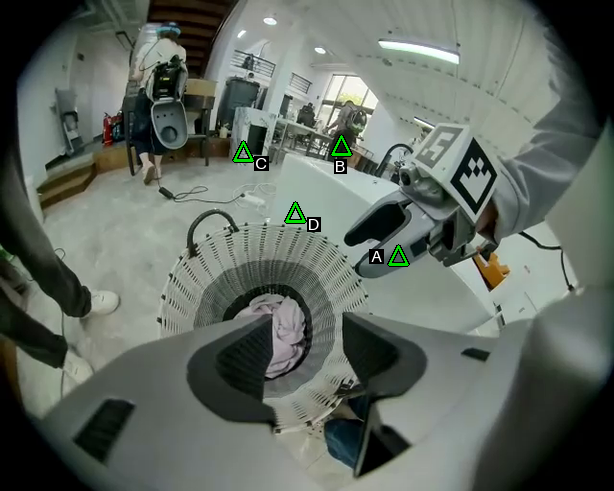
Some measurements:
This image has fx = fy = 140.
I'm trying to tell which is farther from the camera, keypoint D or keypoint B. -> Keypoint B.
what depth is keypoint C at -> 1715 mm.
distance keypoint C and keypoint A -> 2282 mm.
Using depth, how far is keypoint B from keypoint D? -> 3178 mm.
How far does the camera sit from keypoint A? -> 139 mm.
